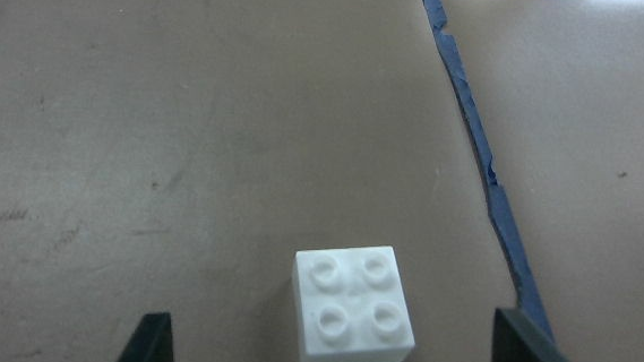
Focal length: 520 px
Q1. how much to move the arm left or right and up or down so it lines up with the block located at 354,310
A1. Right 0.6 cm and up 0.8 cm.

